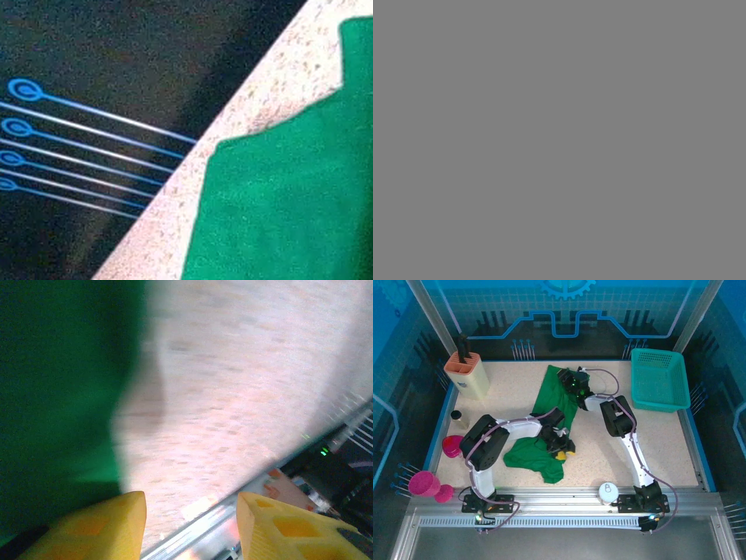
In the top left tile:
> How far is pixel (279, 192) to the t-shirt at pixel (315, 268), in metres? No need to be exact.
I'd say 0.03 m.
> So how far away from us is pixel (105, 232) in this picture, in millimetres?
Approximately 423 mm.
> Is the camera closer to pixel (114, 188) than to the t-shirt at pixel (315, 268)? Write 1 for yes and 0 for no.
0
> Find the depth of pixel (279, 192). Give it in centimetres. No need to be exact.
Close to 16 cm.
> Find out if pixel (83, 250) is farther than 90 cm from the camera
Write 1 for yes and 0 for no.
0
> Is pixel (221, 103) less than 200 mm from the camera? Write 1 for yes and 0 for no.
0
